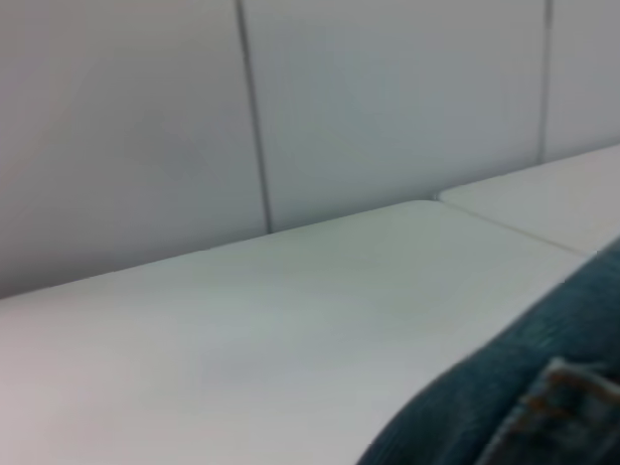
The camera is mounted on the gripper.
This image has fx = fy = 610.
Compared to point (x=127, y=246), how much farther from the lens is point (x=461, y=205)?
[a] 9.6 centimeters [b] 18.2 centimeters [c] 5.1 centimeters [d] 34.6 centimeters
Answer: a
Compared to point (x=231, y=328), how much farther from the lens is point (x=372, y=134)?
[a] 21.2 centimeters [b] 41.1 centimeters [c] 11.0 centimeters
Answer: a
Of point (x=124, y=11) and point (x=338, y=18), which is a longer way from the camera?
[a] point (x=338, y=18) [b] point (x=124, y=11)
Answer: a
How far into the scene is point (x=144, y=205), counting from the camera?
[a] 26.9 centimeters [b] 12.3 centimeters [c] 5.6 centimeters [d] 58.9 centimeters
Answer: d
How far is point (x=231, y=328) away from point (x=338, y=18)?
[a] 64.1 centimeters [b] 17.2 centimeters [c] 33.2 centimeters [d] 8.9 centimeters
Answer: c
